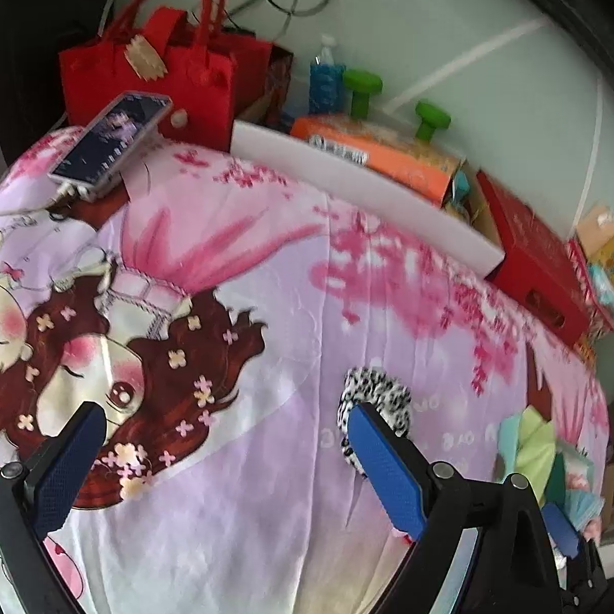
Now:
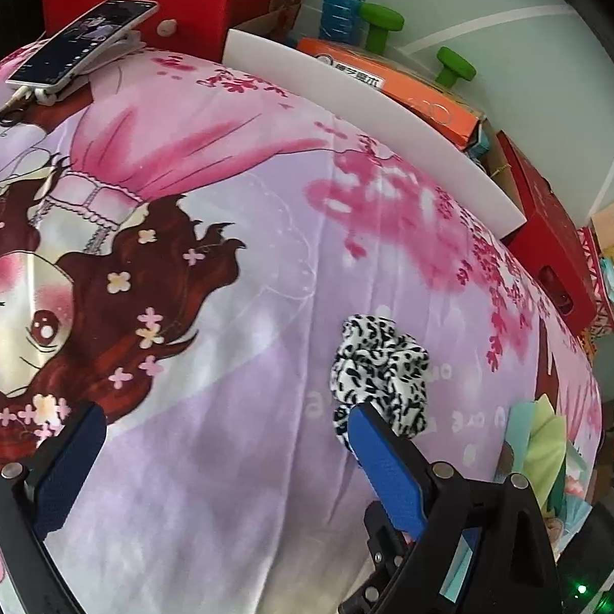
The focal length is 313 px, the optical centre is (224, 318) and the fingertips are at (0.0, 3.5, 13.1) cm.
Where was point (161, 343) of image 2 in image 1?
[213, 402]
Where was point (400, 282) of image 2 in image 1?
[389, 337]
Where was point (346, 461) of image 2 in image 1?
[355, 478]
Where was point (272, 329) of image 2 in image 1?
[291, 386]
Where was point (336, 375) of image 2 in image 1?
[341, 415]
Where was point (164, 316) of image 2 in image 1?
[213, 382]
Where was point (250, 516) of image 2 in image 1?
[286, 523]
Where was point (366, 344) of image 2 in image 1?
[361, 389]
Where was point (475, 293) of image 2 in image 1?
[457, 333]
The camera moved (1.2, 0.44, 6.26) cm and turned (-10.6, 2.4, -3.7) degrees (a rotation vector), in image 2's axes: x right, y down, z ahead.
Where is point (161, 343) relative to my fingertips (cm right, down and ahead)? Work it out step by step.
Match in image 1: (213, 402)
Lens distortion: small
With the camera's turn undone = (213, 402) rotated by (10.6, -2.4, 3.7) degrees = (197, 341)
Shift in x = 197 - 161 = 36 px
Pixels from centre = 197 - 224 = -27 px
Depth = (focal length × move right - pixels from centre × move ahead) / shift = (313 × 1.2 - (-27) × 6.26) / 36 = (375.6 - (-169.02)) / 36 = 544.62 / 36 = 15.1 cm
Right of the camera = (x - centre x) × depth / focal length = (161 - 224) × 15.1 / 313 = -3.0 cm
Down from the camera = (y - centre y) × depth / focal length = (343 - 318) × 15.1 / 313 = 1.2 cm
Offset = (right, down, depth) - fingertips = (-3.0, 1.2, 15.1) - (0.0, 3.5, 13.1) = (-3.0, -2.3, 2.0) cm
Between the fingers? no
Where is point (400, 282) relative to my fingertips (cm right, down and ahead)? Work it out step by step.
Match in image 1: (389, 337)
Lens distortion: noticeable, but triangulation still works here
With the camera's turn undone = (389, 337) rotated by (10.6, -2.4, 3.7) degrees = (373, 289)
Shift in x = 373 - 400 = -27 px
Pixels from centre = 373 - 224 = 149 px
Depth = (focal length × move right - pixels from centre × move ahead) / shift = (313 × 1.2 - 149 × 6.26) / (-27) = (375.6 - 932.74) / (-27) = -557.14 / (-27) = 20.6 cm
Right of the camera ≈ 13.1 cm
Down from the camera ≈ -2.7 cm
Offset = (right, down, depth) - fingertips = (13.1, -2.7, 20.6) - (0.0, 3.5, 13.1) = (13.1, -6.2, 7.5) cm
Between the fingers? no
